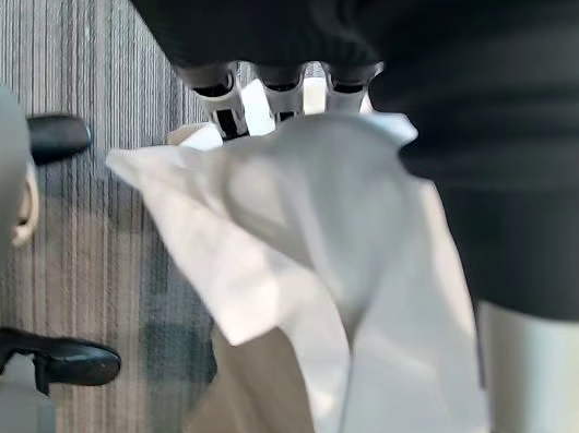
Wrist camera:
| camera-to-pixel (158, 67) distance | 545mm |
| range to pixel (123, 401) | 627mm |
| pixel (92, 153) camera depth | 555mm |
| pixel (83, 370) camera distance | 585mm |
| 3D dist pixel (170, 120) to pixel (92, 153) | 136mm |
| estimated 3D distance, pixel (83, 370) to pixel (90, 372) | 11mm |
